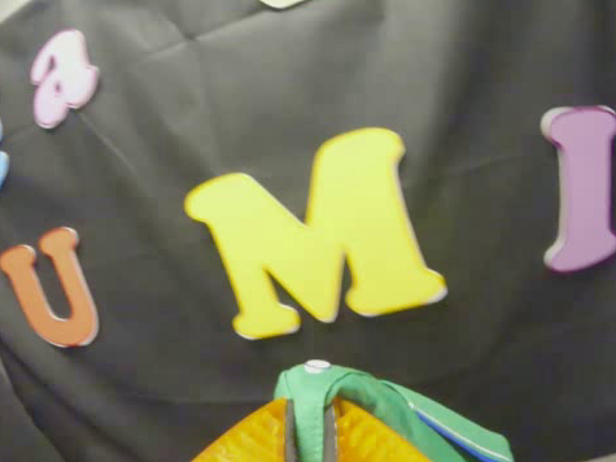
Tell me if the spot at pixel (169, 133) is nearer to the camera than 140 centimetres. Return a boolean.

True

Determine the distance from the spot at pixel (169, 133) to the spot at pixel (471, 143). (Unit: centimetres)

About 48.8 centimetres

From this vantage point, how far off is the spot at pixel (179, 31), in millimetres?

About 631 millimetres

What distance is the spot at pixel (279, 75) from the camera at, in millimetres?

About 606 millimetres

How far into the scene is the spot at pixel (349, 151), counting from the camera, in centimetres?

About 60.4 centimetres

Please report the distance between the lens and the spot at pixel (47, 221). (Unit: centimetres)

About 78.2 centimetres

